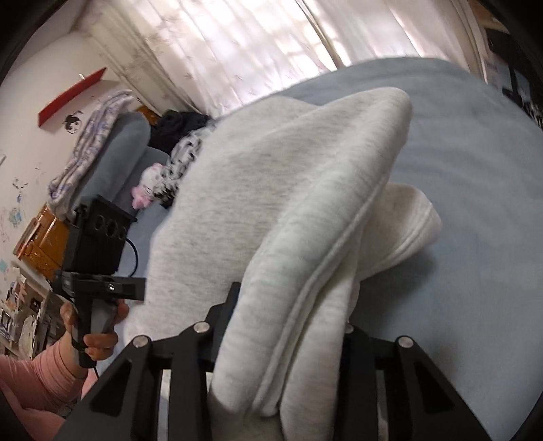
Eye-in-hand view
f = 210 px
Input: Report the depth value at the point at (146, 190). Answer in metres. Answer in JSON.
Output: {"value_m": 0.775}
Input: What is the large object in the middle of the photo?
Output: A crumpled cream-coloured cloth
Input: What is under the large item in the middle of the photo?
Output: A flat grey fabric surface
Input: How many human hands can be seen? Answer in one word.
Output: One
